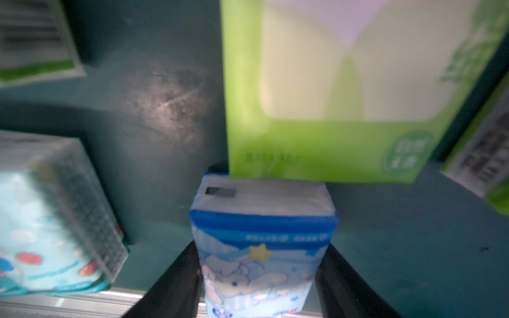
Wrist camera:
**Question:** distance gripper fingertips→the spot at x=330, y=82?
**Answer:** About 8.6 cm

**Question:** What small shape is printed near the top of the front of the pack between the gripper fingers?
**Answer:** There is a small yellow star printed on it.

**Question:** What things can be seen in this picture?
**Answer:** Several colourful packages, a dark surface and dark gripper fingers.

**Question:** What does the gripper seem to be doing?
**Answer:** It seems to be picking up or placing a small pack among other packages.

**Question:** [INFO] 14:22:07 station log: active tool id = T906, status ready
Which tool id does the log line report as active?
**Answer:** The log line reports the active tool id as T906.

